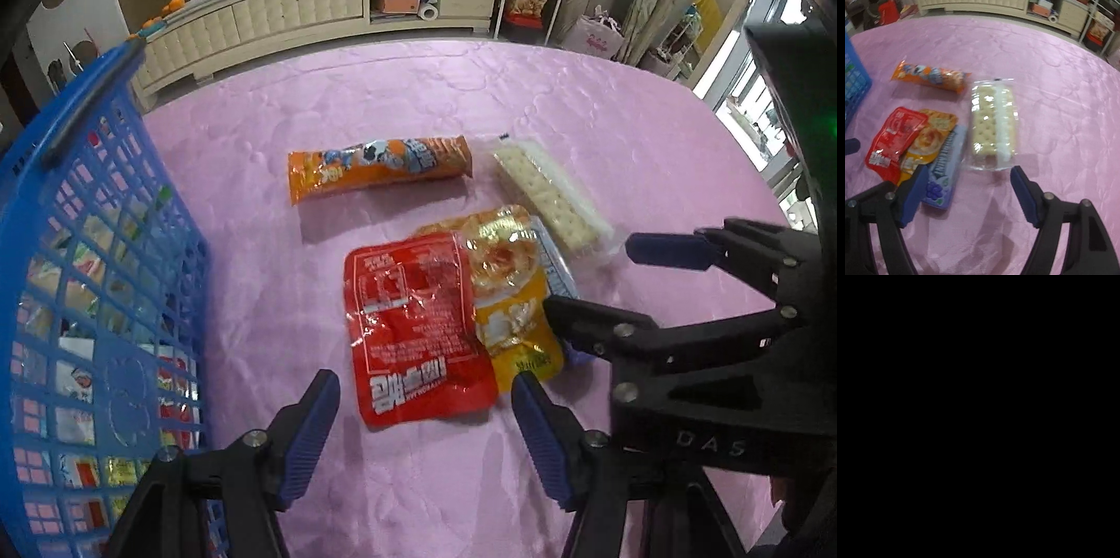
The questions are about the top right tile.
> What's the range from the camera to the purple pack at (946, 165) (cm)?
12.7 cm.
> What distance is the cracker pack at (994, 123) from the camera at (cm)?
14.4 cm.
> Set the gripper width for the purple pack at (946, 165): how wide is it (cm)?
2.5 cm.
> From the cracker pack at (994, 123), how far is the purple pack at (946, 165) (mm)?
63 mm.
